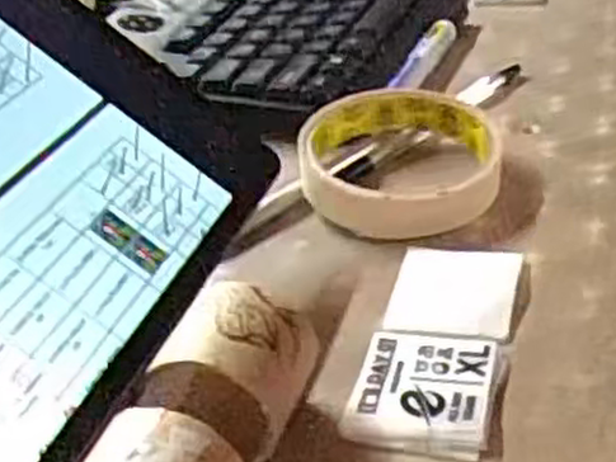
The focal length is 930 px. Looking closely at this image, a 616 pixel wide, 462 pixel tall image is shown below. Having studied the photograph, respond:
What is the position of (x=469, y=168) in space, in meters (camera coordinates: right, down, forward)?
(0.075, -0.029, 0.433)

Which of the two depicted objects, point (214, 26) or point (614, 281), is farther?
point (214, 26)

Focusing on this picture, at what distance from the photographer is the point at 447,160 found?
43.7cm

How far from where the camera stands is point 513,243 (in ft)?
1.213

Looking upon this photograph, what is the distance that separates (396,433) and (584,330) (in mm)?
79

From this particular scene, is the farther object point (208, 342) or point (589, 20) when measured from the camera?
point (589, 20)

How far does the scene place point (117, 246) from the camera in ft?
0.970

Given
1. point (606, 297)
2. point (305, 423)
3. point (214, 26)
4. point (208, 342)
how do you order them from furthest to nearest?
point (214, 26) → point (606, 297) → point (305, 423) → point (208, 342)

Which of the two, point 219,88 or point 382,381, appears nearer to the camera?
point 382,381

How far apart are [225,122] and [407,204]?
0.407 feet

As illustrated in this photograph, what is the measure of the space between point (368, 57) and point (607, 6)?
16.0 cm

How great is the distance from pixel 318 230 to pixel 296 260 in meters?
0.021

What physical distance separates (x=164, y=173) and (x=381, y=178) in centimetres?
13.1

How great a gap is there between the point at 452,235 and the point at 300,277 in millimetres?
67

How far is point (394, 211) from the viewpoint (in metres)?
0.373

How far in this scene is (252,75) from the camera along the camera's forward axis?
47.7 cm

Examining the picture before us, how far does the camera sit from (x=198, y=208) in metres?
0.326

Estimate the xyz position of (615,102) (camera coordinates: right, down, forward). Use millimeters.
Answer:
(151, -63, 454)

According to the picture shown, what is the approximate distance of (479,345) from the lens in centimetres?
31.4

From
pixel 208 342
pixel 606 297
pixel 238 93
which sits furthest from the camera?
pixel 238 93

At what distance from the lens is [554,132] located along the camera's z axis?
0.438 m

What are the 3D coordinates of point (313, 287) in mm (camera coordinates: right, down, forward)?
(2, 22, 364)

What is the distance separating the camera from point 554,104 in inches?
18.19
